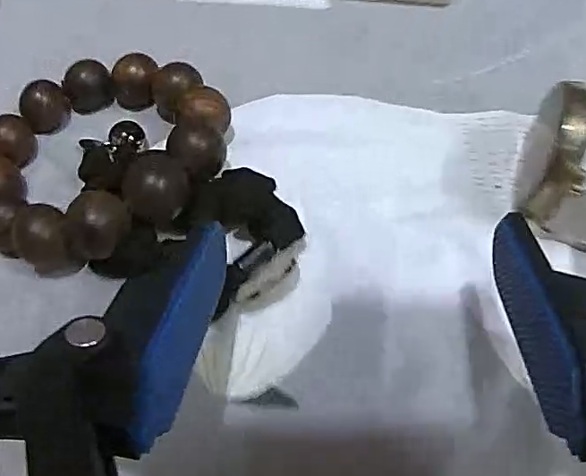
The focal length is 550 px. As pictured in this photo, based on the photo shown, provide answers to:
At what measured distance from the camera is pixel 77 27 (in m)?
0.228

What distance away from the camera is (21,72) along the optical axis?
0.214 m

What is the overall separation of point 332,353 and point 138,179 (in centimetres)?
7.1

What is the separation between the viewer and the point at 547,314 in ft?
0.280

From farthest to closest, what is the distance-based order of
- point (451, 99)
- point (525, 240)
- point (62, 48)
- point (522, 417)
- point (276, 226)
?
point (62, 48), point (451, 99), point (276, 226), point (522, 417), point (525, 240)

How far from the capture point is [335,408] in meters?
0.141

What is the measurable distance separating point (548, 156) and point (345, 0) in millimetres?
129

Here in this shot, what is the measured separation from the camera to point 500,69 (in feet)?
0.662

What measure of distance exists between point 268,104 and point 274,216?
2.37 inches

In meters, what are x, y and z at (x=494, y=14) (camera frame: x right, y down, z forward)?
(0.090, -0.097, 0.220)

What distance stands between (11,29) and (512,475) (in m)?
0.268

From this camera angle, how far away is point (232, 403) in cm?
14.3

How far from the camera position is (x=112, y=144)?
0.570ft

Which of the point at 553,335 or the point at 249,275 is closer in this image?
the point at 553,335

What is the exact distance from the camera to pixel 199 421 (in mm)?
141

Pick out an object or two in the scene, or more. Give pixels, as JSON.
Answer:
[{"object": "brown wooden bead bracelet", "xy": [100, 151]}, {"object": "black fabric hair tie", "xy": [230, 218]}]

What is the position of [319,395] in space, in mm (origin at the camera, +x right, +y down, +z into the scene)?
(6, 42, 143)

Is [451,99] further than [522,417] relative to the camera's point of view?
Yes
